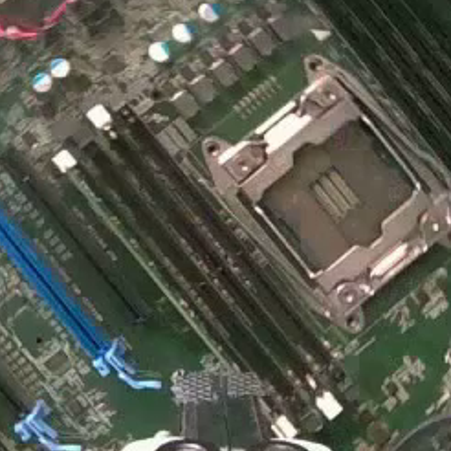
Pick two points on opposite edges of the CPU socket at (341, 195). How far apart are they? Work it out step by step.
True size ≈ 8.7 cm
Endpoints: (276, 114), (401, 270)
Size in pixels = √((401 - 276)² + (270 - 114)²) = 200 px
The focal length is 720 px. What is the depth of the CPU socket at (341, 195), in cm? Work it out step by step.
Depth = focal length × true size / size in pixels = 720 × 8.7 / 200 = 31.3 cm
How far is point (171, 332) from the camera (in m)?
0.312
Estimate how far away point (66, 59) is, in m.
0.312
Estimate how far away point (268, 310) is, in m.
0.313
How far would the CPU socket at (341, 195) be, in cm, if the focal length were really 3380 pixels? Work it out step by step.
Depth = focal length × true size / size in pixels = 3380 × 8.7 / 200 = 147.0 cm
